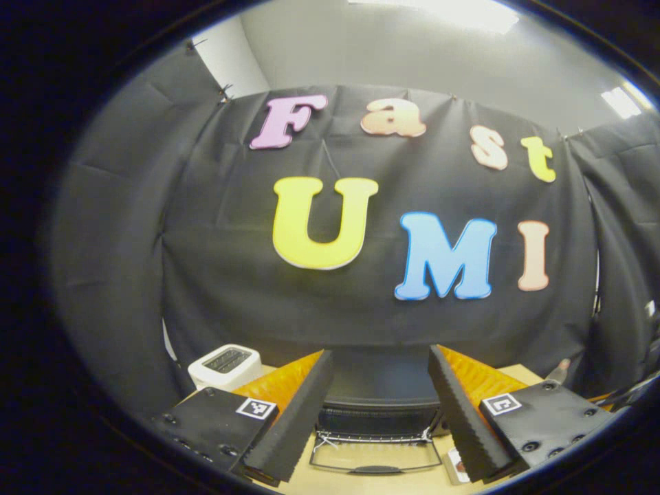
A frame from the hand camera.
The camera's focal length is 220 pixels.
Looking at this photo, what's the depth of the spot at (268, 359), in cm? About 70.8 cm.
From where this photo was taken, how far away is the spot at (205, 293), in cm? About 73.2 cm.
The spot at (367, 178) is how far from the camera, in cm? About 69.1 cm.
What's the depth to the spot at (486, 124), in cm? About 61.4 cm.
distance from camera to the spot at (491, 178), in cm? About 60.8 cm.
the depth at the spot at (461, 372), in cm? About 8.8 cm.
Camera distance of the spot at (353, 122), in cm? About 71.8 cm.
